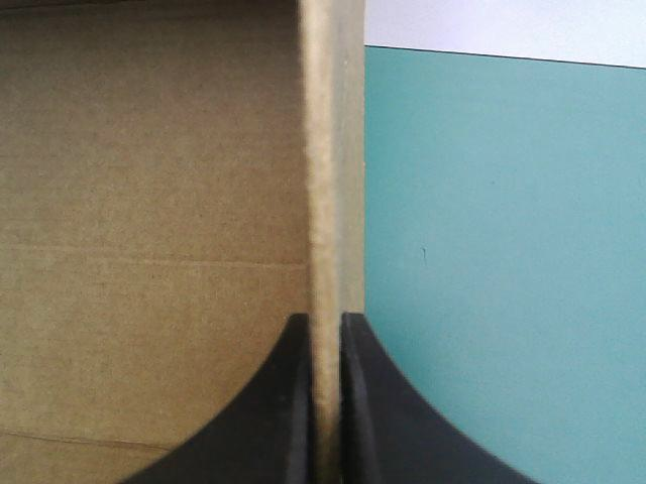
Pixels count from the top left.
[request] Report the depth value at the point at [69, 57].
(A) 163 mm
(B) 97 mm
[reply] (A) 163 mm
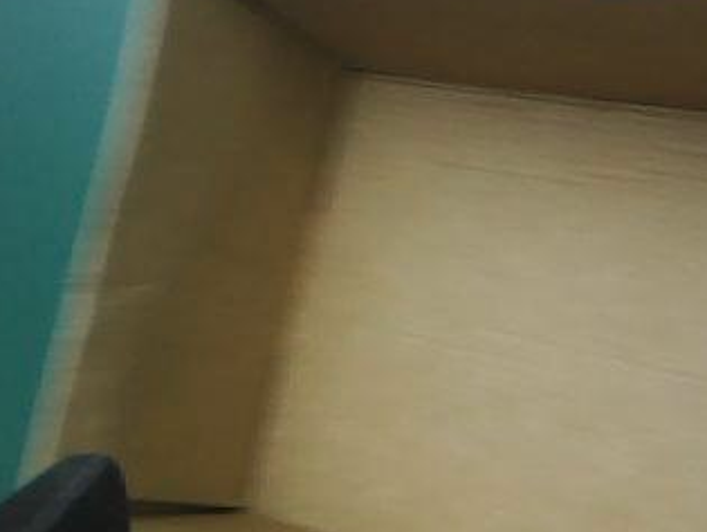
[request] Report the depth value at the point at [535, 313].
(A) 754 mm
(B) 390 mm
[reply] (B) 390 mm
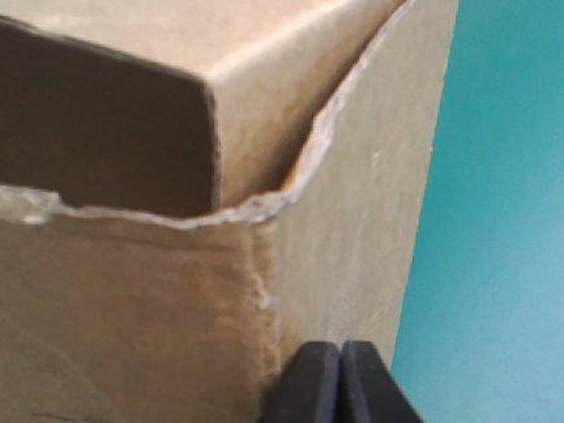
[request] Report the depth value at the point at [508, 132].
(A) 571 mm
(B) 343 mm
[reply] (B) 343 mm
